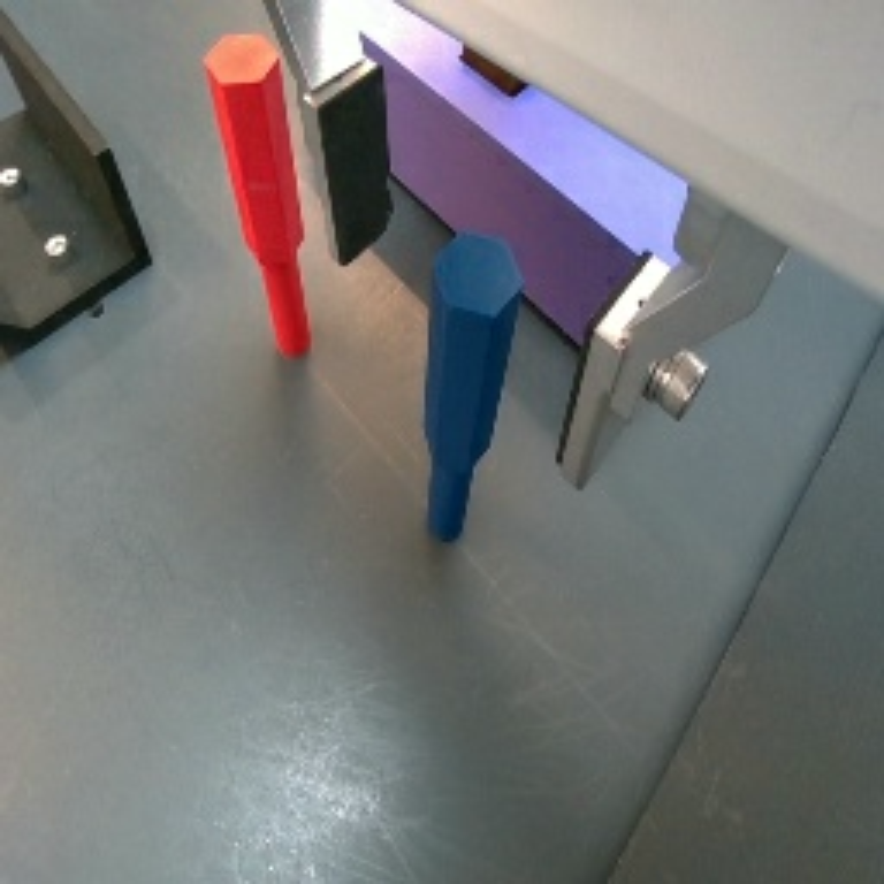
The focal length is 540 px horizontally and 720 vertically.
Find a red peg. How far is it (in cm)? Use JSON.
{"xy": [243, 70], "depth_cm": 16.1}
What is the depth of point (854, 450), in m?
0.219
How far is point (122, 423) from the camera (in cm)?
22.5
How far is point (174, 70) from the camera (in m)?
0.330
